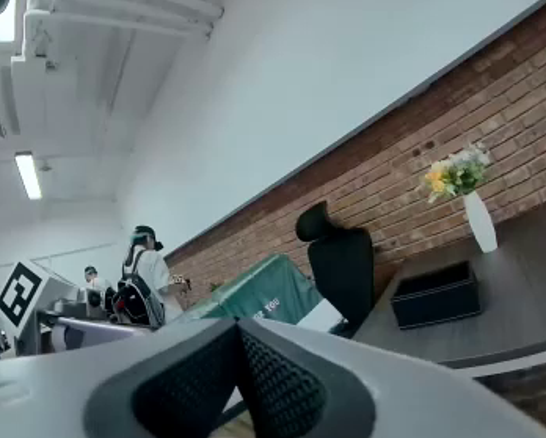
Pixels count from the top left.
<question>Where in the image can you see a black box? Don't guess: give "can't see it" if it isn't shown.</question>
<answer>(x=435, y=295)</answer>
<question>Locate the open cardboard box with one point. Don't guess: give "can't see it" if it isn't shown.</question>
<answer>can't see it</answer>
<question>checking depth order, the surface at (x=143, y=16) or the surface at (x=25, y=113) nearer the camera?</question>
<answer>the surface at (x=143, y=16)</answer>
